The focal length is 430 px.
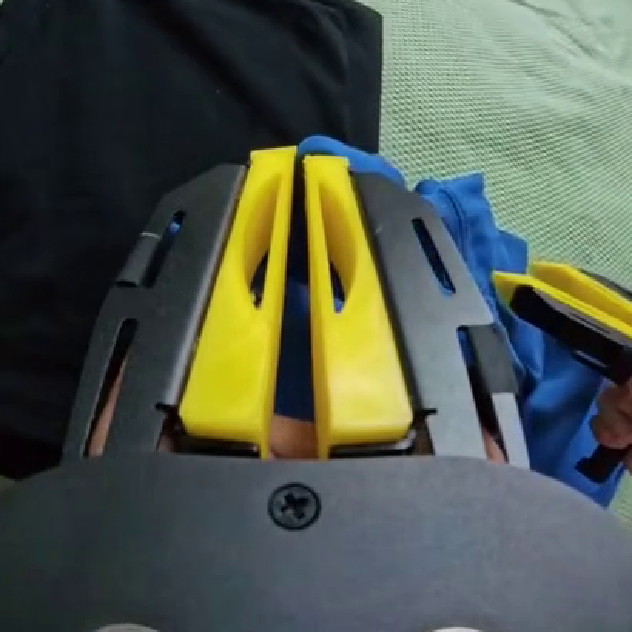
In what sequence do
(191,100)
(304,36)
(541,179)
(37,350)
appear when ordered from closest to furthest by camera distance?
(37,350), (191,100), (304,36), (541,179)

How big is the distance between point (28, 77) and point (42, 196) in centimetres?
8.1

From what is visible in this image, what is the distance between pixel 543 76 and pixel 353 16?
15.63 inches

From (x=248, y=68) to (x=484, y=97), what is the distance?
35.2 cm

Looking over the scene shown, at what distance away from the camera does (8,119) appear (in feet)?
0.644

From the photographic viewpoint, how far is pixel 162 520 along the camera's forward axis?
56 millimetres

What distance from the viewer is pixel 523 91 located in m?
0.532

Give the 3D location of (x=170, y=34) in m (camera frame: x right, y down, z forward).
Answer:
(-0.118, -0.216, 0.279)

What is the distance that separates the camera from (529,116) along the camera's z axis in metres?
0.524

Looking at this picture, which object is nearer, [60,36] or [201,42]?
[60,36]

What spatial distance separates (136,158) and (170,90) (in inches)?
2.57

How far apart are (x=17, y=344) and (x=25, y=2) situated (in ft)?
0.739

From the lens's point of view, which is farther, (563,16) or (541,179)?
(563,16)

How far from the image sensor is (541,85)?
55.8 centimetres

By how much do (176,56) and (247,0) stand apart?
98 millimetres

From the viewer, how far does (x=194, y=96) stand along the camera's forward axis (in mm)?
281

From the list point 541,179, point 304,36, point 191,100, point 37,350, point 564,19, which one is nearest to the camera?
point 37,350

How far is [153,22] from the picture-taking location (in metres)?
0.273

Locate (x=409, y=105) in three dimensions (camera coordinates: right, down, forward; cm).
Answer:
(10.8, -22.9, 43.5)

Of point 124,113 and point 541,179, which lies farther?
point 541,179

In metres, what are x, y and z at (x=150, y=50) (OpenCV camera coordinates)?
(-0.129, -0.196, 0.270)

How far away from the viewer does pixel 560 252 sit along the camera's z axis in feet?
1.659

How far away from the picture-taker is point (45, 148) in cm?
21.7
